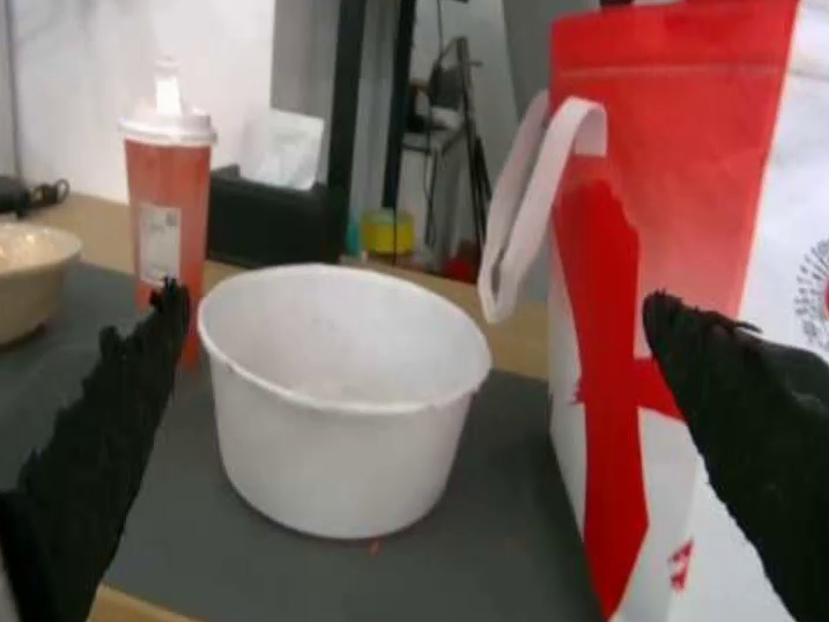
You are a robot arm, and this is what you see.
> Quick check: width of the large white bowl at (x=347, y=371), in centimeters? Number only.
18
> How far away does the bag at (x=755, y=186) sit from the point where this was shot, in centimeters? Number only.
27
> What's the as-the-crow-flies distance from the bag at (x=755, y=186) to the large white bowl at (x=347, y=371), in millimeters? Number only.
366
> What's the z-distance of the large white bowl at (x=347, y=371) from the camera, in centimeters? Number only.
55
